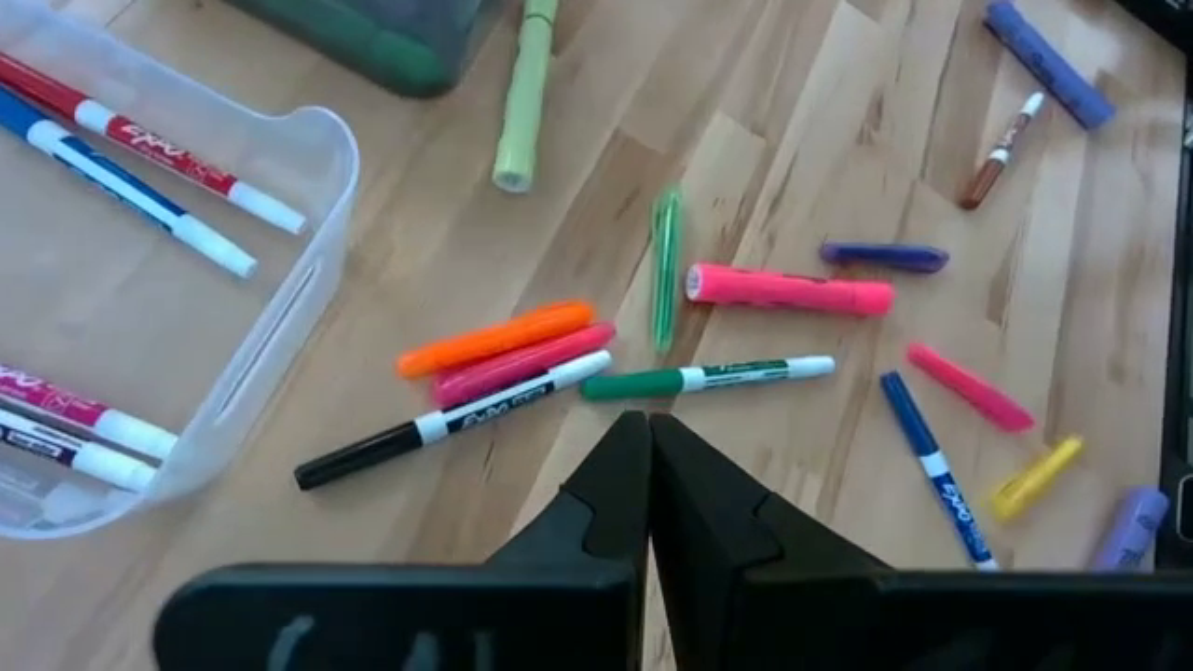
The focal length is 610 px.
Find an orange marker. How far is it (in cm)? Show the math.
Position in the image: (562, 317)
Edges: (395, 366), (592, 309)
Span in the image = sqrt((592 - 395)**2 + (366 - 309)**2) = 205 px
Real span ~ 8.9 cm
Distance = focal length * real span / span in the image = 610 * 8.9 / 205 = 26.5 cm
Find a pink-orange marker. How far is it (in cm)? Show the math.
Position in the image: (975, 390)
Edges: (911, 343), (1026, 429)
Span in the image = sqrt((1026 - 911)**2 + (429 - 343)**2) = 144 px
Real span ~ 8.6 cm
Distance = focal length * real span / span in the image = 610 * 8.6 / 144 = 36.4 cm
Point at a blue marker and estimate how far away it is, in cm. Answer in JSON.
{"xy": [925, 448], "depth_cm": 31.8}
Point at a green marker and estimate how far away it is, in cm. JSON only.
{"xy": [673, 381], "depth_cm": 28.1}
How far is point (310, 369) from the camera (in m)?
0.243
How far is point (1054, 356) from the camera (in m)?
0.378
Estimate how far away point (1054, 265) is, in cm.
40.1
